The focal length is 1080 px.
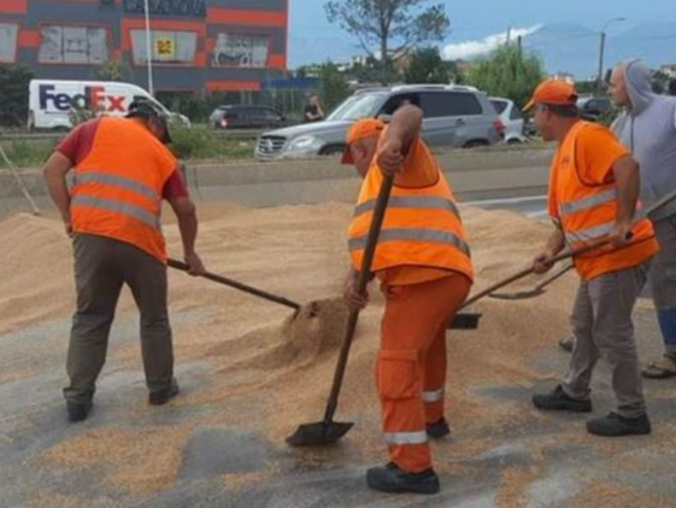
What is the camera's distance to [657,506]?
157 inches

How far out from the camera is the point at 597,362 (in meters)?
5.63

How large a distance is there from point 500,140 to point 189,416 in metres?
15.2

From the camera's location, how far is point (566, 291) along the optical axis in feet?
25.4

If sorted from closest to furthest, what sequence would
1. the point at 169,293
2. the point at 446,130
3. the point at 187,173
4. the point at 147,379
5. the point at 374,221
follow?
the point at 374,221, the point at 147,379, the point at 169,293, the point at 187,173, the point at 446,130

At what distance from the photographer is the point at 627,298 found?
4.70 metres

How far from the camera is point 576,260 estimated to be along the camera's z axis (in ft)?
15.8

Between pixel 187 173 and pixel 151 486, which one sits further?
pixel 187 173

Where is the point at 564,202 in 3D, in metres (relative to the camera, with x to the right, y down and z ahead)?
(1.02, -0.23, 4.82)

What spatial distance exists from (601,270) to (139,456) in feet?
7.14

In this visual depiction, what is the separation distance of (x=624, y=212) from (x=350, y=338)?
1285 millimetres

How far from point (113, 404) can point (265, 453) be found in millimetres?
1106

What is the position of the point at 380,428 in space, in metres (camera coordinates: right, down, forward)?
(0.19, 0.80, 4.90)

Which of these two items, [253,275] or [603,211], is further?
[253,275]

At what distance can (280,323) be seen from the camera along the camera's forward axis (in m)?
6.47

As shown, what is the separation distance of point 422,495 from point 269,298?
1703mm

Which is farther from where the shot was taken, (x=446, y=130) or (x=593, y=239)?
(x=446, y=130)

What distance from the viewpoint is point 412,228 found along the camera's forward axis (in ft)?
13.6

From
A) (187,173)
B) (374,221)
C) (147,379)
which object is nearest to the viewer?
(374,221)

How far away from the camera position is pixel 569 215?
4792mm

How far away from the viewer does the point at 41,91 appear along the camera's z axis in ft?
128

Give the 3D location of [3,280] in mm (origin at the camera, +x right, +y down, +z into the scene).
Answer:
(-2670, 211, 8702)

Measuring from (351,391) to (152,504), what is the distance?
1.39 metres
